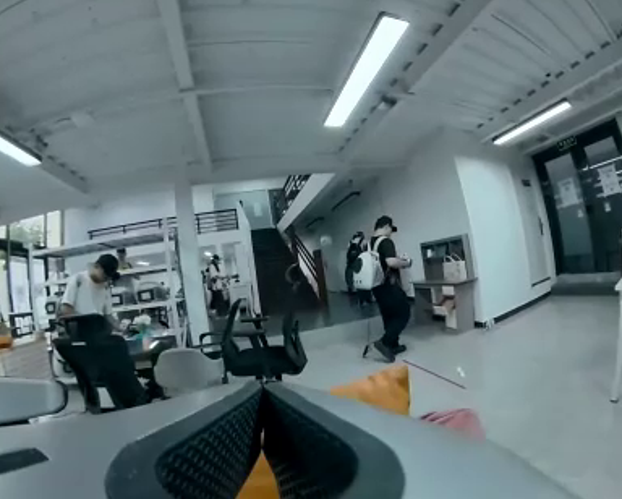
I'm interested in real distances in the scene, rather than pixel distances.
[request] What is the direct line distance between the spot at pixel 399,221 and the spot at pixel 59,133?
[reply] About 4.96 m
[request] What is the direct line distance between the spot at pixel 384,381 and the spot at pixel 135,206?
[reply] About 7.18 m
[request] What is the direct line distance between the spot at pixel 336,138 and the spot at pixel 350,54?
[reply] About 1.44 m
[request] From where this photo was taken, how far away is the spot at pixel 336,138?
[reply] About 3.23 m
[request] For this image, determine the depth of the spot at pixel 161,290.
[reply] About 2.51 m
